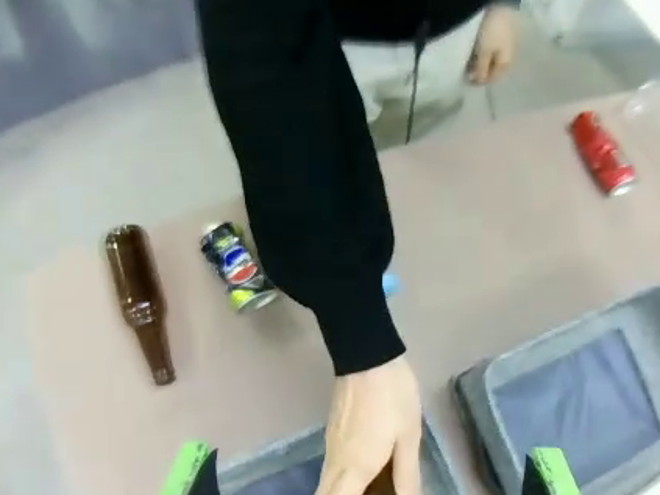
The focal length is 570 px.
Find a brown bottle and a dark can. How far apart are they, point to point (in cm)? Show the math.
Brown bottle: at (133, 264), depth ≈ 63.1 cm
Dark can: at (223, 247), depth ≈ 64.4 cm
Offset across the image ≈ 10.8 cm
Depth offset = 64.4 - 63.1 = 1.3 cm
Straight-line distance = √(offset across the image² + depth offset²) = √(10.8² + 1.3²) = 10.9 cm
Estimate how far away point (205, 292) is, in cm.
67.2
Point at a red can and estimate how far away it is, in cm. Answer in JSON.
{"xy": [610, 170], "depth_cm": 70.9}
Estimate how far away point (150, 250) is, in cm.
65.9
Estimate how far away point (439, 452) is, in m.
0.535
